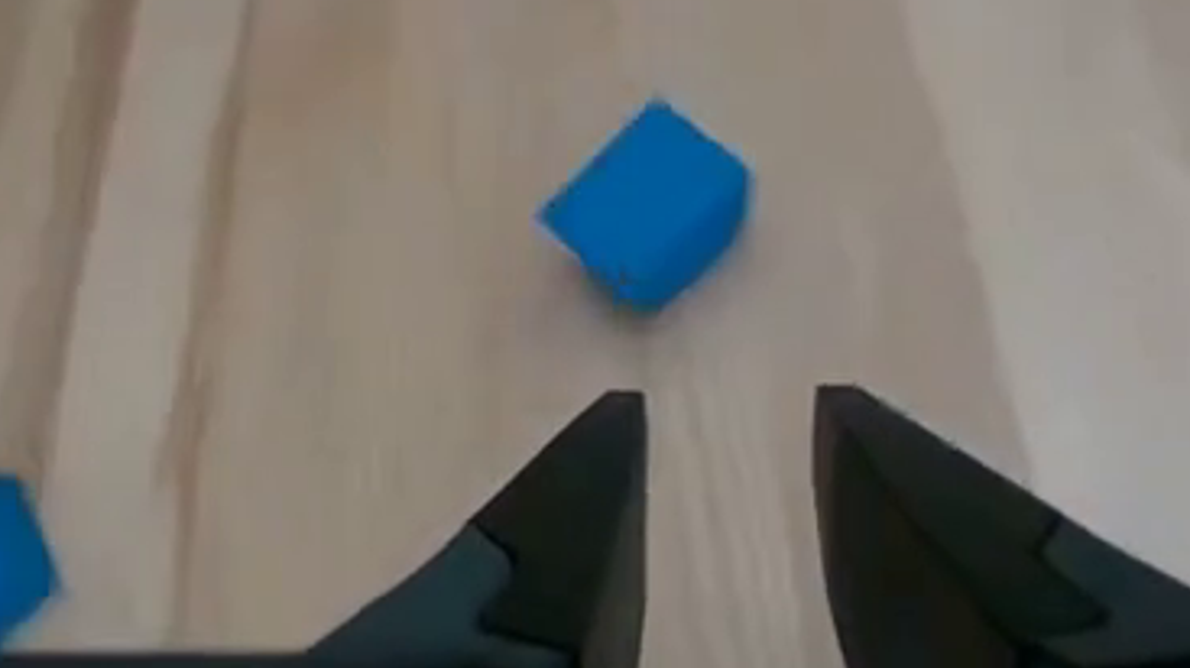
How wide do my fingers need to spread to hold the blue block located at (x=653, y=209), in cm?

3.9

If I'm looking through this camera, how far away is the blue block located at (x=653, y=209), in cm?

22.4

